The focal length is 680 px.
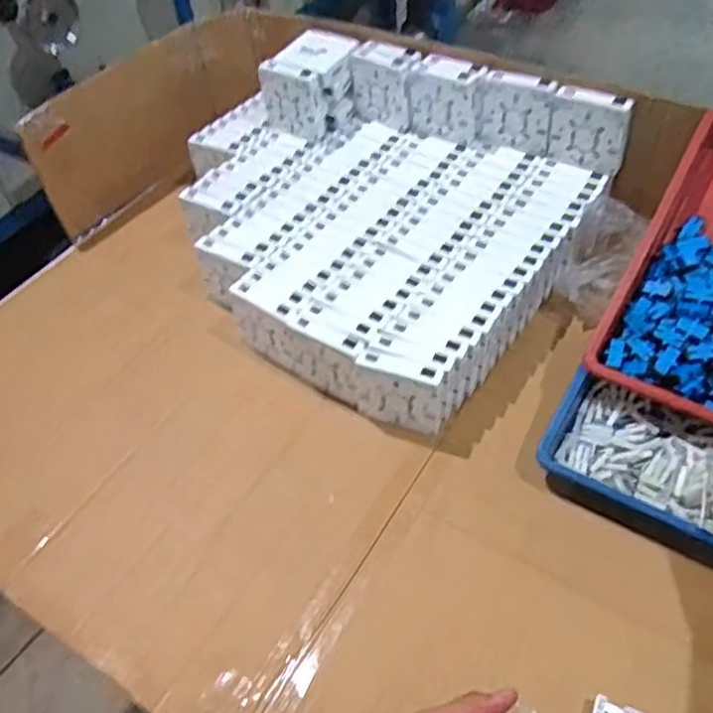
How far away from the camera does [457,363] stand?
0.658 metres

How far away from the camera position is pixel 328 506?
2.168 ft

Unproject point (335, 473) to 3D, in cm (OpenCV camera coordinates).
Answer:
(-2.2, 11.9, 69.0)

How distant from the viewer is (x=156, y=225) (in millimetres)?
944

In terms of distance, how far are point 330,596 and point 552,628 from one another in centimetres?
18.9

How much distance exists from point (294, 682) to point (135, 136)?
0.779 m

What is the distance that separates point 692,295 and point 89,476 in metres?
0.631

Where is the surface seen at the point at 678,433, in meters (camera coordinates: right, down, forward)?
(0.311, 0.074, 0.654)

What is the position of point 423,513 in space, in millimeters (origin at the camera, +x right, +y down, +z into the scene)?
(63, 149, 640)

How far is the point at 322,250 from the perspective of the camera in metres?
0.771

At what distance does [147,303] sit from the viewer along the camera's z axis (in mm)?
847

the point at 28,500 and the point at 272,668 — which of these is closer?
the point at 272,668

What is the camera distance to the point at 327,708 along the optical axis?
1.774ft

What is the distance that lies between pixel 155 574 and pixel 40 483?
16.5 cm

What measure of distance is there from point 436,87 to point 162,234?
0.412 m

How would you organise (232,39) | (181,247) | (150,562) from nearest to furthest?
(150,562) < (181,247) < (232,39)

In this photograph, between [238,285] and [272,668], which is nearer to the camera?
[272,668]

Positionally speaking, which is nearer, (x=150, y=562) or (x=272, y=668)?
(x=272, y=668)

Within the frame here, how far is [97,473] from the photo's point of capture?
2.298ft

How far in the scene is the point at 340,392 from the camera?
28.59 inches

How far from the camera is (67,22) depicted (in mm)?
1348

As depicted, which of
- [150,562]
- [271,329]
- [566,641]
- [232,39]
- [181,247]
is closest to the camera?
[566,641]

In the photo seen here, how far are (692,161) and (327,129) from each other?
458 mm
